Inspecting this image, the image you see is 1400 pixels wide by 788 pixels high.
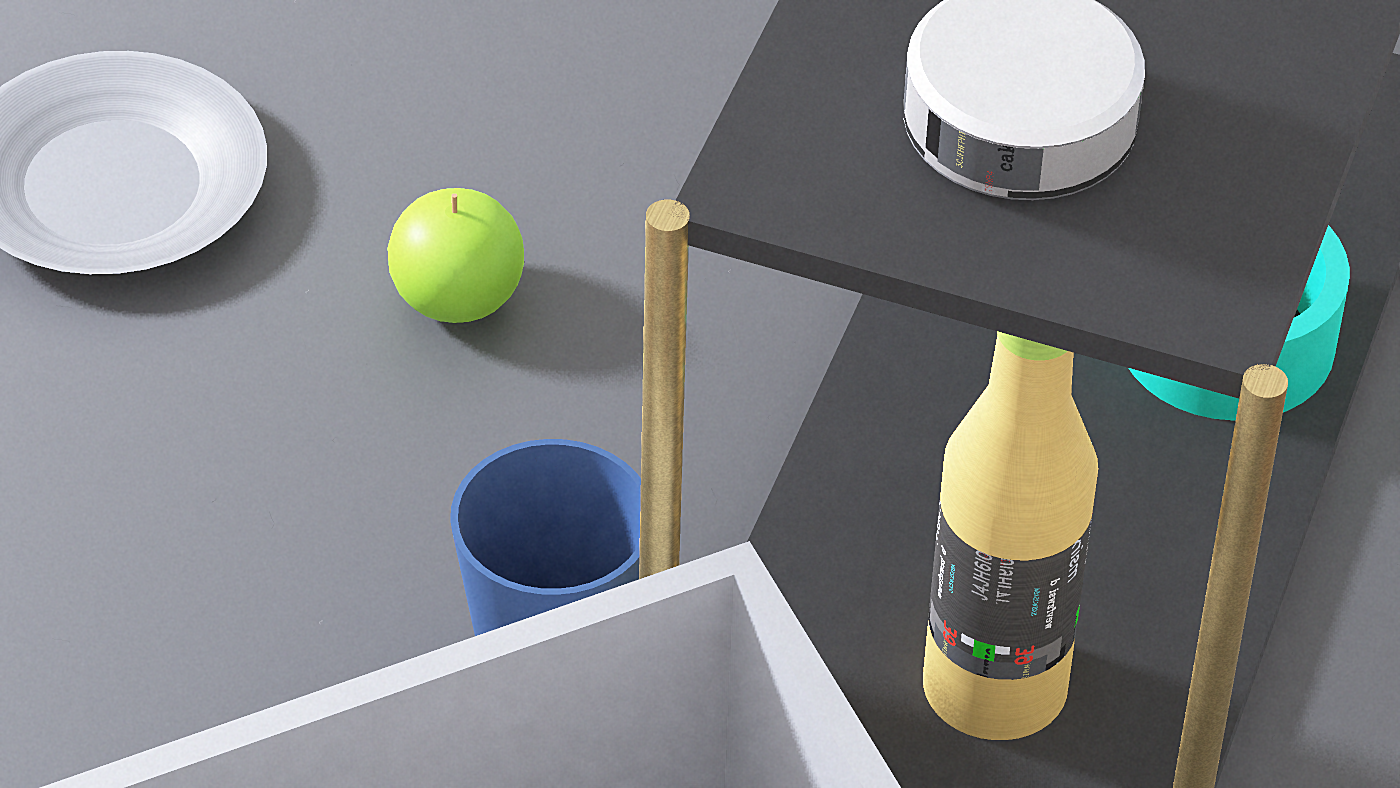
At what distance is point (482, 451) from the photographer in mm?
1907

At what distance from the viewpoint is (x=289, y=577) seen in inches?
73.15

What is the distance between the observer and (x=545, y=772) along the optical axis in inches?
66.21

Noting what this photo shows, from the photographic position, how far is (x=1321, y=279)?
6.296 feet

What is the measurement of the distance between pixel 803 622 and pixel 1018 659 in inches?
4.53

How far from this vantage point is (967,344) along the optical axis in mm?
1939

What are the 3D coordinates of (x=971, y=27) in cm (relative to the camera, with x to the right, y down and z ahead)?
(9.7, -13.2, 157.8)

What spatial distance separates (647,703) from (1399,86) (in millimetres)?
573

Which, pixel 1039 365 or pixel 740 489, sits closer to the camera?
pixel 1039 365

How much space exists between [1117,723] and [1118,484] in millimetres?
129

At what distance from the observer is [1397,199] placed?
2.004 meters

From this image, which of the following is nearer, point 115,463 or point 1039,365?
point 1039,365

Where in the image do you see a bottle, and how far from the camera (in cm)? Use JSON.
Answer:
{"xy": [1011, 548], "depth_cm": 170.3}

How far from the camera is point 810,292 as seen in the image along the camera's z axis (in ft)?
6.478

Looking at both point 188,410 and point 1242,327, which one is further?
point 188,410

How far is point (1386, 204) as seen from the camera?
2002 mm

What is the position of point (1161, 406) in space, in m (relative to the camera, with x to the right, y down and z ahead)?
(0.201, 0.005, 1.917)

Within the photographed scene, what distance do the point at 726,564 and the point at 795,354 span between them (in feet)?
1.030
